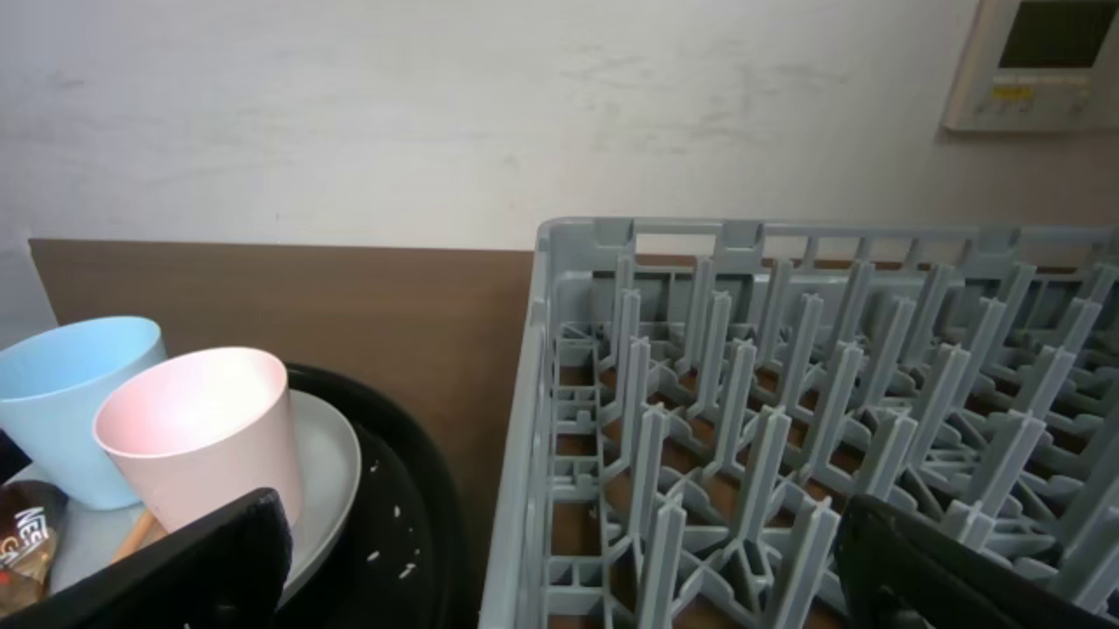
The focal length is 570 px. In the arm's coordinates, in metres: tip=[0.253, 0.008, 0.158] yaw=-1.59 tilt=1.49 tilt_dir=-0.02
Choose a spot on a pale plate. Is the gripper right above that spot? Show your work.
Pale plate: at (95, 530)
Spot straight below the gripper: below the picture
Gap right in the picture ≈ -0.236 m
Gap up in the picture ≈ 0.131 m
Picture right, in the arm's axes = (cos(yaw), sin(yaw)) = (cos(-1.59), sin(-1.59)) = (-0.019, -1.000)
Picture up, in the arm's axes = (-sin(yaw), cos(yaw)) = (1.000, -0.019)
Move = gap right × picture right + gap up × picture up = -0.236 × (-0.019, -1.000) + 0.131 × (1.000, -0.019) = (0.135, 0.234) m
New position = tip + move = (0.253, 0.008) + (0.135, 0.234) = (0.388, 0.242) m
Distance to move = √(0.135² + 0.234²) = 0.270 m
Lined up (within 0.02 m)? 0.270 ≥ 0.02, so no
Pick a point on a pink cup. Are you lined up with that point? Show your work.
Pink cup: at (193, 427)
Spot straight below the gripper: below the picture
Gap right in the picture ≈ -0.182 m
Gap up in the picture ≈ 0.153 m
Picture right, in the arm's axes = (cos(yaw), sin(yaw)) = (cos(-1.59), sin(-1.59)) = (-0.019, -1.000)
Picture up, in the arm's axes = (-sin(yaw), cos(yaw)) = (1.000, -0.019)
Move = gap right × picture right + gap up × picture up = -0.182 × (-0.019, -1.000) + 0.153 × (1.000, -0.019) = (0.156, 0.179) m
New position = tip + move = (0.253, 0.008) + (0.156, 0.179) = (0.409, 0.187) m
Distance to move = √(0.156² + 0.179²) = 0.237 m
Lined up (within 0.02 m)? 0.237 ≥ 0.02, so no
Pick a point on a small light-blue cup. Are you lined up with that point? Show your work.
Small light-blue cup: at (72, 364)
Spot straight below the gripper: below the picture
Gap right in the picture ≈ -0.263 m
Gap up in the picture ≈ 0.187 m
Picture right, in the arm's axes = (cos(yaw), sin(yaw)) = (cos(-1.59), sin(-1.59)) = (-0.019, -1.000)
Picture up, in the arm's axes = (-sin(yaw), cos(yaw)) = (1.000, -0.019)
Move = gap right × picture right + gap up × picture up = -0.263 × (-0.019, -1.000) + 0.187 × (1.000, -0.019) = (0.192, 0.259) m
New position = tip + move = (0.253, 0.008) + (0.192, 0.259) = (0.445, 0.267) m
Distance to move = √(0.192² + 0.259²) = 0.322 m
Lined up (within 0.02 m)? 0.322 ≥ 0.02, so no
